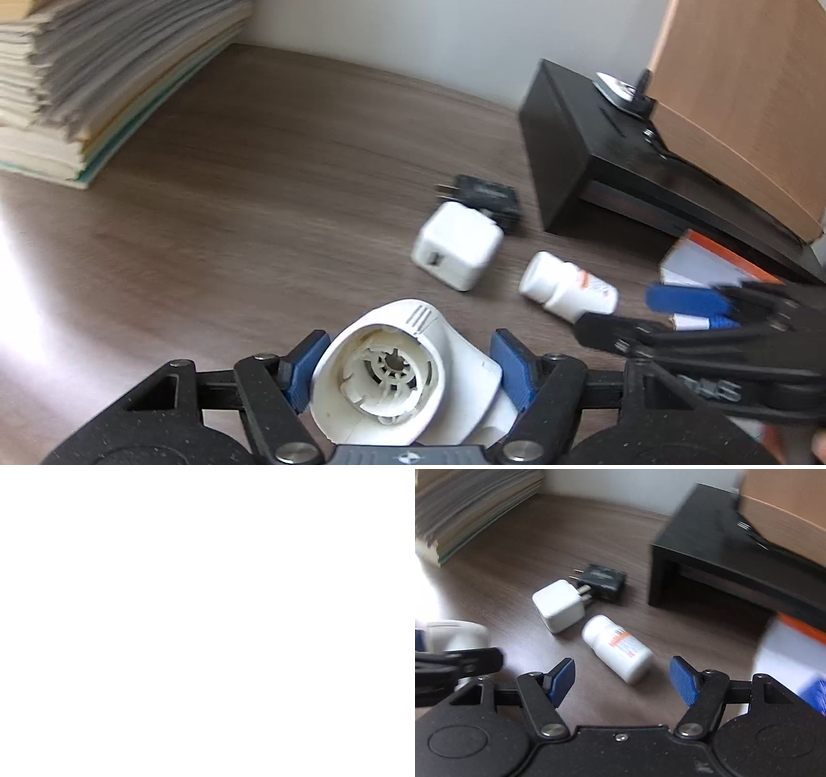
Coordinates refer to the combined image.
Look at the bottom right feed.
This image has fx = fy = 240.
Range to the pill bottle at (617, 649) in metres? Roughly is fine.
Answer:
~0.18 m
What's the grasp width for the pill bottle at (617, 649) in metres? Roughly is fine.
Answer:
~0.03 m
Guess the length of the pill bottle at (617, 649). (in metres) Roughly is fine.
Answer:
~0.06 m
